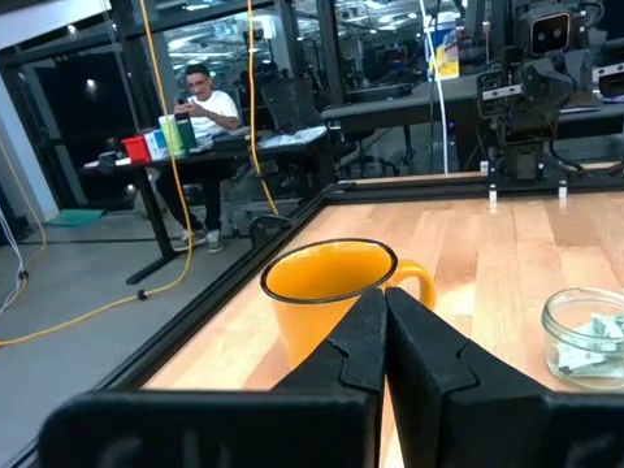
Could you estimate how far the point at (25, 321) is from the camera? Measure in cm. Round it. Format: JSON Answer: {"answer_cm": 274}
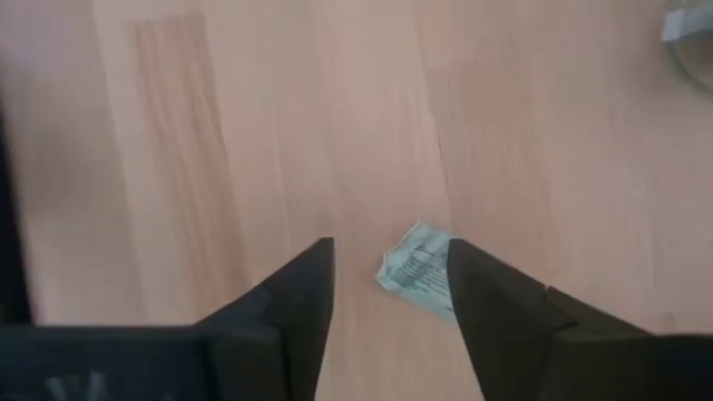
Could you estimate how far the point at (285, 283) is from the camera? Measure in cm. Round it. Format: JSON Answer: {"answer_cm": 8}
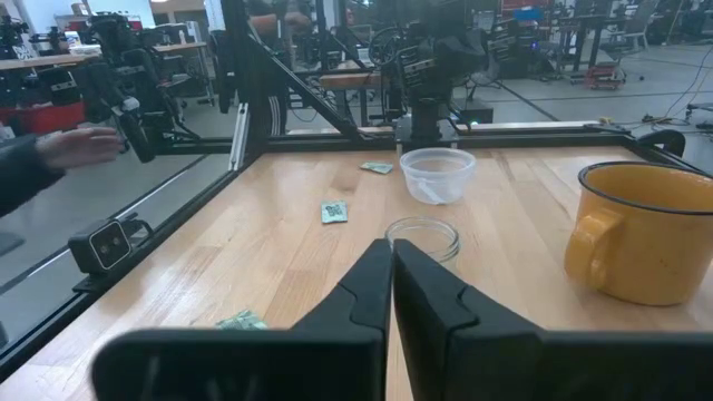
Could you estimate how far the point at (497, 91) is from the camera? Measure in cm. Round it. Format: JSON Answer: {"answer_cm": 413}
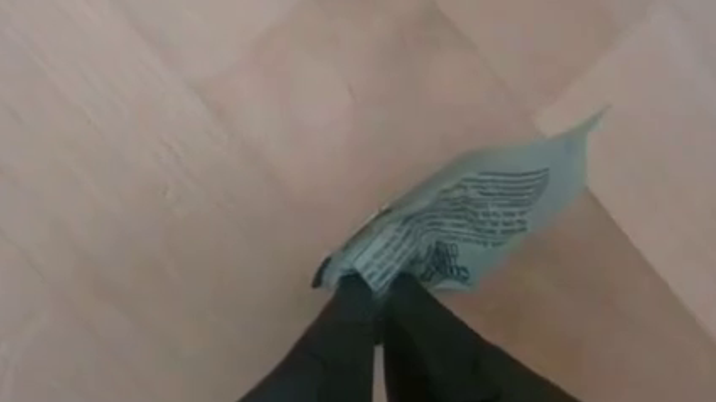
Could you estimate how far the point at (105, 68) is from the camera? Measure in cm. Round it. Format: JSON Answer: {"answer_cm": 9}
